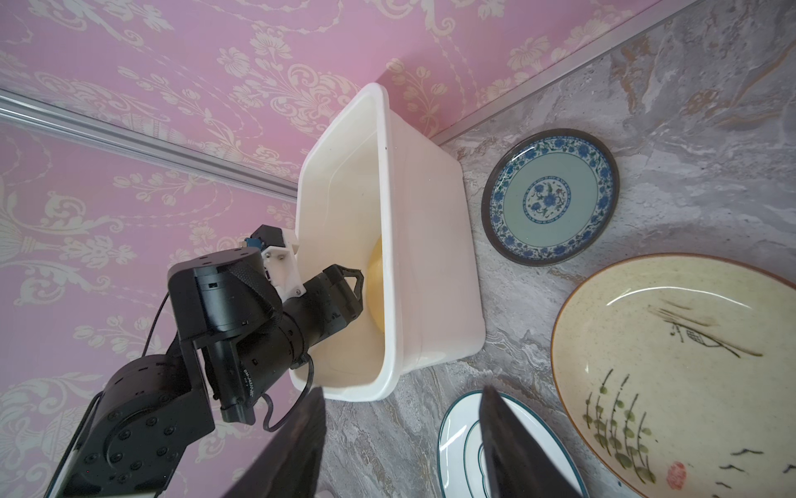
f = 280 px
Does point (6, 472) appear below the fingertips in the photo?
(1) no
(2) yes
(2) yes
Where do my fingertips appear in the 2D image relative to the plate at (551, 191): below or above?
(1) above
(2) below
(2) below
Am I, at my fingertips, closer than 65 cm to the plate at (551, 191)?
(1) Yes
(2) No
(1) Yes
